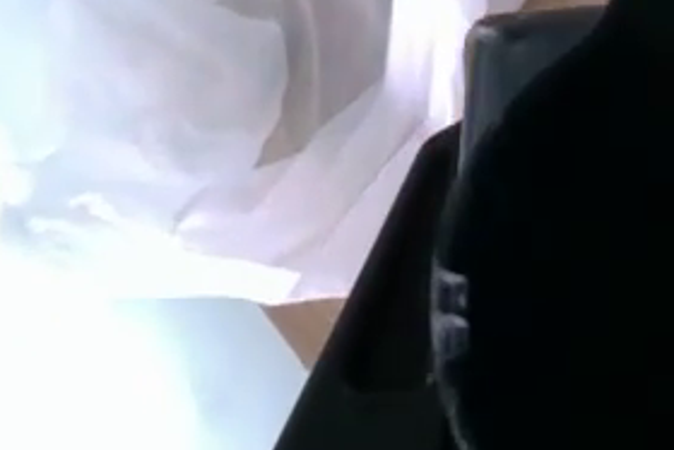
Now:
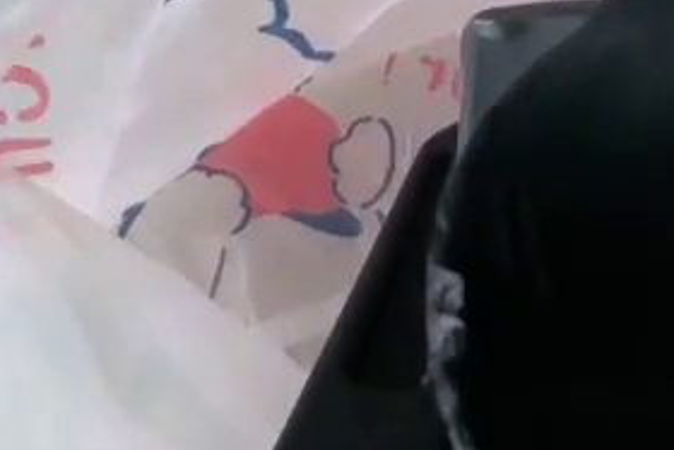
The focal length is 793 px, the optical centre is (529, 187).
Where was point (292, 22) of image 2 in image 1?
out of view
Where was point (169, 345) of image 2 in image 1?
out of view
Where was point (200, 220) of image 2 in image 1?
out of view
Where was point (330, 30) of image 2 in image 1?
out of view
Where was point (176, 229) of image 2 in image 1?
out of view
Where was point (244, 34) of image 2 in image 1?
out of view
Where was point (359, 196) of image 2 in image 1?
out of view
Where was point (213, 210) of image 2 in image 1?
out of view
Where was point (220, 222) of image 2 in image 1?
out of view
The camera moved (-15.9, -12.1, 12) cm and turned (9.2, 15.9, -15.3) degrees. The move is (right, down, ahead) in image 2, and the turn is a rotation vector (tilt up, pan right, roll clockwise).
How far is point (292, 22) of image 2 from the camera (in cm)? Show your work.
Same point in image 1: out of view, so can't triangulate
Depth ≈ 18.8 cm
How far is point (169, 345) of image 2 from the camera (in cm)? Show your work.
Same point in image 1: out of view, so can't triangulate
Depth ≈ 16.1 cm
